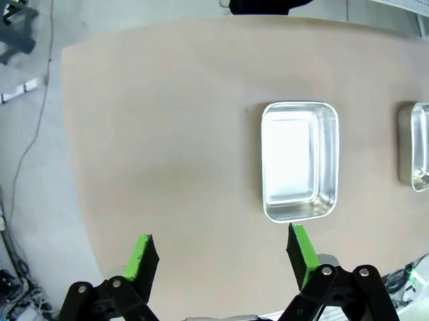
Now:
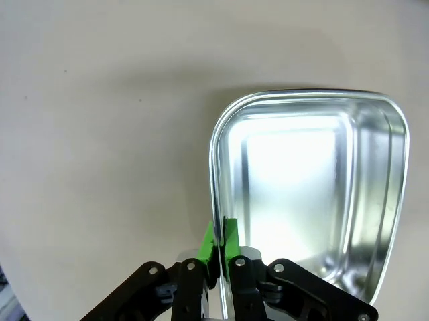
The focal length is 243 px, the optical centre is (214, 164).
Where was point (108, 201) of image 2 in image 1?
[186, 163]
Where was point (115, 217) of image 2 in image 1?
[190, 171]
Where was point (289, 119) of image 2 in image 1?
[271, 113]
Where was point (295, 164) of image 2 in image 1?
[276, 133]
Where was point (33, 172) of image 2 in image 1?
[135, 154]
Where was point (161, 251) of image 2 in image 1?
[215, 189]
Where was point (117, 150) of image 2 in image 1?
[191, 136]
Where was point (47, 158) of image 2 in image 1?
[147, 144]
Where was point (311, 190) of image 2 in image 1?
[286, 145]
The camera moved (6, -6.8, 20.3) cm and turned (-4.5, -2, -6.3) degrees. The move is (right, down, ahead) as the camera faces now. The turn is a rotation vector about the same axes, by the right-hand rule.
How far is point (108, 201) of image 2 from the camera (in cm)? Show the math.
Match in image 1: (186, 163)
Lens distortion: too large to triangulate
Estimated depth ≈ 19.4 cm
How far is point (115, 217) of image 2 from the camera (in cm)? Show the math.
Match in image 1: (190, 171)
Lens distortion: too large to triangulate
Estimated depth ≈ 19.7 cm
